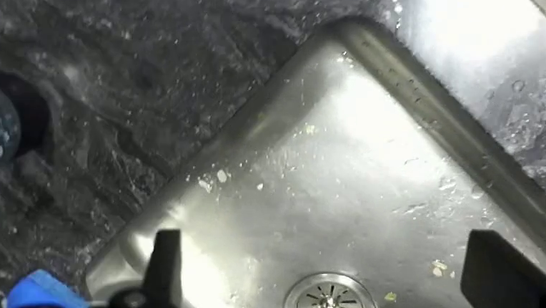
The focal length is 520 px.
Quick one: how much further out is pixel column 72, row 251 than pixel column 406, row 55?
~78 millimetres
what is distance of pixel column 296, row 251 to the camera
~457 millimetres
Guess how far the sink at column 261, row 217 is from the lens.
~454 millimetres
